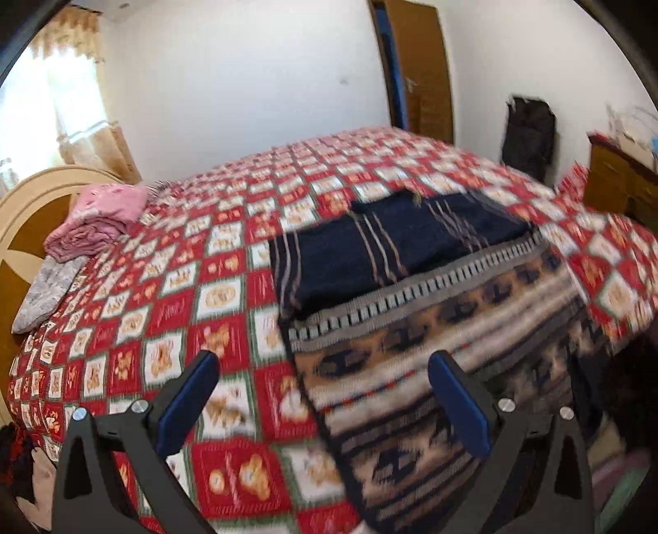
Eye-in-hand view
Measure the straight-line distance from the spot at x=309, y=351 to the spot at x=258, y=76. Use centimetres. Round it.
241
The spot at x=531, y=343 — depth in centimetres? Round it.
22
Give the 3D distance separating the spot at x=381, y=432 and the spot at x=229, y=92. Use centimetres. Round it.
247
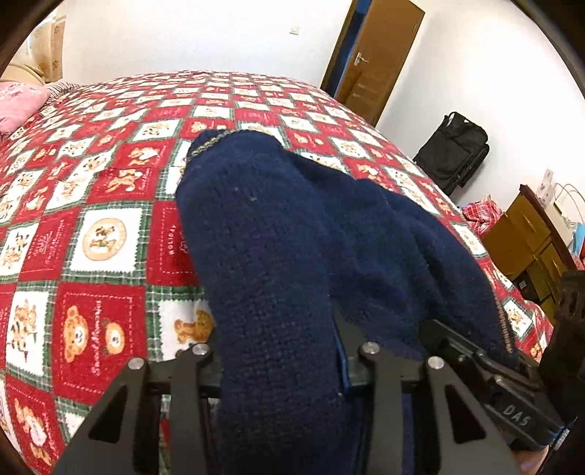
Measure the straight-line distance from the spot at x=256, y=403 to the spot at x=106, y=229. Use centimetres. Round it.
21
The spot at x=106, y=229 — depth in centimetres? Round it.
17
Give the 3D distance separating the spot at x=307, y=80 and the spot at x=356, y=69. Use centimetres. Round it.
51
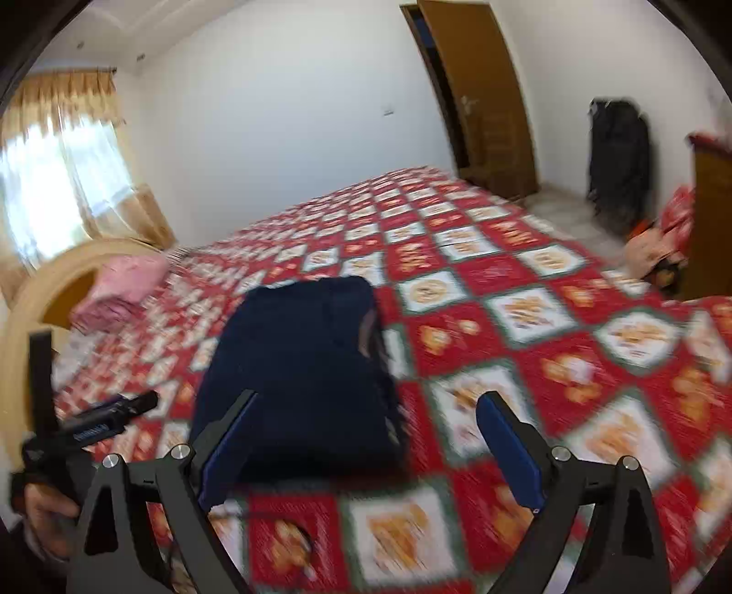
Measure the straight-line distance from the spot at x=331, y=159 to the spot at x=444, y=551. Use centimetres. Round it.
242
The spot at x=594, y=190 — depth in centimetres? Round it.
135
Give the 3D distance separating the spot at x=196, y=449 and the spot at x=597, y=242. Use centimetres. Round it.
207
